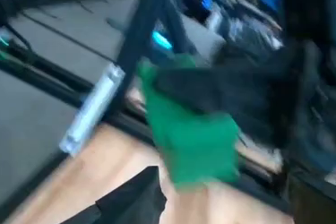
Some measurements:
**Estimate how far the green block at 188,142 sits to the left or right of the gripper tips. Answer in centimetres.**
left: 1.6 cm

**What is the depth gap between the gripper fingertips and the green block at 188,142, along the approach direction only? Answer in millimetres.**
29 mm

